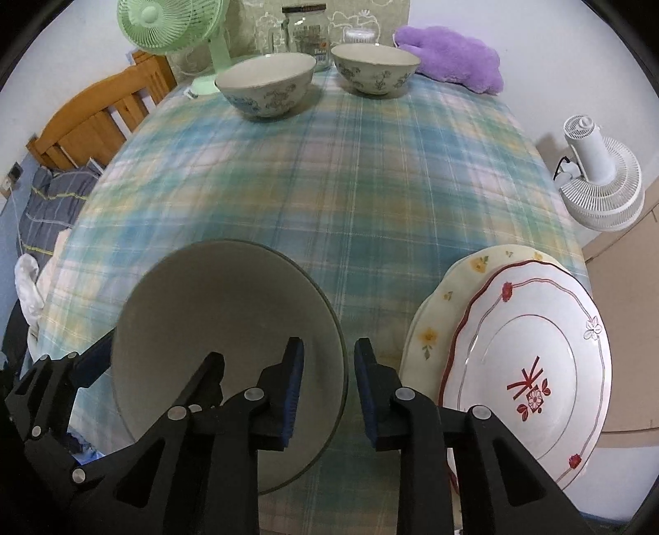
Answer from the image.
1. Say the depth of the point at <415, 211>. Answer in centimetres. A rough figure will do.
Estimated at 21cm.
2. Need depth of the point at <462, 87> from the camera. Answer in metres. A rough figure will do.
0.33m.
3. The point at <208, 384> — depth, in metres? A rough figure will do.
Around 0.09m.
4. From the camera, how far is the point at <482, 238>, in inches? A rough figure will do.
Maybe 8in.
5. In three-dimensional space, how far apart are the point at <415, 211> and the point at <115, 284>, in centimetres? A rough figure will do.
It's about 30cm.
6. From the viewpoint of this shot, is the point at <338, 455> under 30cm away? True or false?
True.
